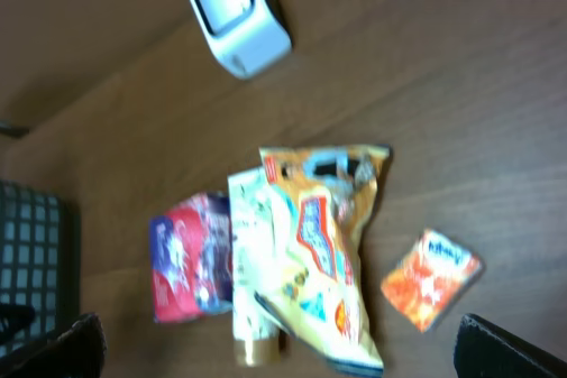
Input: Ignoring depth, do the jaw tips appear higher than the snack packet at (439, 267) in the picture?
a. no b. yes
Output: a
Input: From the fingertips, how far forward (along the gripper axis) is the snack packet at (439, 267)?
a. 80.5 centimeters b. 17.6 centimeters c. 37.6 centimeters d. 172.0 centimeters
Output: b
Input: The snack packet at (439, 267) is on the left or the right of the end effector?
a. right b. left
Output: a
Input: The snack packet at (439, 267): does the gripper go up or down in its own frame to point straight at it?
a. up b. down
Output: b
